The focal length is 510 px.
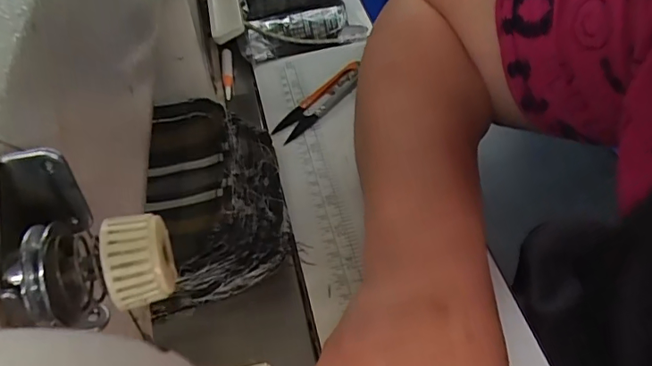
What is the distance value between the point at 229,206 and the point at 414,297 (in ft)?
0.380

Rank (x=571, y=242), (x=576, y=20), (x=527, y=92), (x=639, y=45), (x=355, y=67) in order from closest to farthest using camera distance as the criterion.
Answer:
1. (x=639, y=45)
2. (x=576, y=20)
3. (x=527, y=92)
4. (x=355, y=67)
5. (x=571, y=242)

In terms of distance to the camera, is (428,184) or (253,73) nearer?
(428,184)

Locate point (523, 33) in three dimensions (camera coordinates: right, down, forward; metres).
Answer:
(0.113, -0.085, 0.289)

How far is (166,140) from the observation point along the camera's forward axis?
312 mm

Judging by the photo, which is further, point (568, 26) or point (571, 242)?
point (571, 242)

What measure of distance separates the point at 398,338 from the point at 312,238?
5.18 inches

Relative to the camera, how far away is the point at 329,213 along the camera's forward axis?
1.123ft

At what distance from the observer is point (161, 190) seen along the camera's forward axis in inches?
11.53

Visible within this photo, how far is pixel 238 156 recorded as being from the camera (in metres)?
0.312

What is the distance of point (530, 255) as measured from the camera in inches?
19.81

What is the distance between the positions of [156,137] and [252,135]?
5.9cm

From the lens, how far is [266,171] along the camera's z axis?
32.3 centimetres

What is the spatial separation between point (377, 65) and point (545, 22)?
103 millimetres

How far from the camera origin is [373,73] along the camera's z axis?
0.331 m

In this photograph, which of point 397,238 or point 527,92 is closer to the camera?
point 397,238

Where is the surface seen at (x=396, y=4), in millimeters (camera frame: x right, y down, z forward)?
(50, -127, 362)

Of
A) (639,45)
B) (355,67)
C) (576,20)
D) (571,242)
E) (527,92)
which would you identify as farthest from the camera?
(571,242)

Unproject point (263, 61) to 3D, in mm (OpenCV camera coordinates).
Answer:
(-53, -104, 430)

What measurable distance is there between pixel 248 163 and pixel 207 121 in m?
0.036

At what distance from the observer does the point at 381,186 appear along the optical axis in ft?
0.928

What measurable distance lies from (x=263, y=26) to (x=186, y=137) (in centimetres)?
15.3

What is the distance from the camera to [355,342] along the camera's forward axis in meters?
0.207
